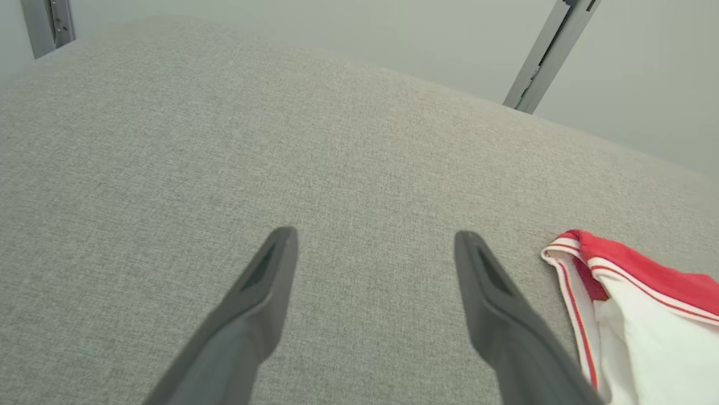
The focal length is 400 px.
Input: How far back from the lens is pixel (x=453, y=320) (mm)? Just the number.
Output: 227
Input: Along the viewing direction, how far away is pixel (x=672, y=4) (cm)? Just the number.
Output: 74.4
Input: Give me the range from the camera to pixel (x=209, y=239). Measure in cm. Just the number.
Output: 22.5
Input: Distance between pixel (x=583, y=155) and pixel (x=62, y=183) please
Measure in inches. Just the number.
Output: 18.8
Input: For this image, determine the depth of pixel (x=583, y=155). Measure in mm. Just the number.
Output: 441
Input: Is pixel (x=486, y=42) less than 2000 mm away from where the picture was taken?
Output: yes
